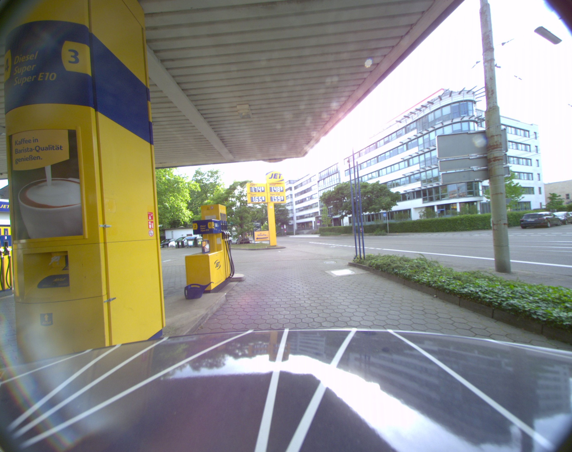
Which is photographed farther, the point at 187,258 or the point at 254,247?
the point at 254,247

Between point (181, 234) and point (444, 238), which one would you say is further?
point (181, 234)

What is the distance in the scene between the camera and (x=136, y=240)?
244cm

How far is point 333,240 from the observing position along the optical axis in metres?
27.3

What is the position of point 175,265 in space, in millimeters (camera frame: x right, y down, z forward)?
(-6944, 2337, 12561)

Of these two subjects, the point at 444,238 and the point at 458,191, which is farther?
the point at 458,191

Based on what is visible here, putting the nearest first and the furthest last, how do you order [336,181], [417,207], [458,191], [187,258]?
[187,258] → [458,191] → [417,207] → [336,181]

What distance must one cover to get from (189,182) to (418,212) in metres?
43.9

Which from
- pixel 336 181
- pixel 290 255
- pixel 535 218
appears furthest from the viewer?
pixel 336 181

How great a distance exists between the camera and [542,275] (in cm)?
626

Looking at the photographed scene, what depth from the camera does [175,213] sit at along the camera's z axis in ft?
118

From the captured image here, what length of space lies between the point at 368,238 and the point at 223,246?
2453 centimetres

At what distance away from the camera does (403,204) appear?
1529 inches

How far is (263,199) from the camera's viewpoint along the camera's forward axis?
813 inches

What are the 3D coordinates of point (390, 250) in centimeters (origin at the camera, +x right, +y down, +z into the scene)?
(714, 153, 1387)

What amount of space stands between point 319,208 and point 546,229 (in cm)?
4988

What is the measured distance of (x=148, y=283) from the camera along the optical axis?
2.57m

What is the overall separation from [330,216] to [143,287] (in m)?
58.4

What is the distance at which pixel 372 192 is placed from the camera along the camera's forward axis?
30.8m

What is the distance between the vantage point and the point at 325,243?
76.0ft

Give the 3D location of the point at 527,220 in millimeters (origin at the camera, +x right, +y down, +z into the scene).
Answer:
(25242, -797, 21116)

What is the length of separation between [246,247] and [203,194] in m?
43.5

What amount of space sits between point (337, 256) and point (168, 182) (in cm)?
3651
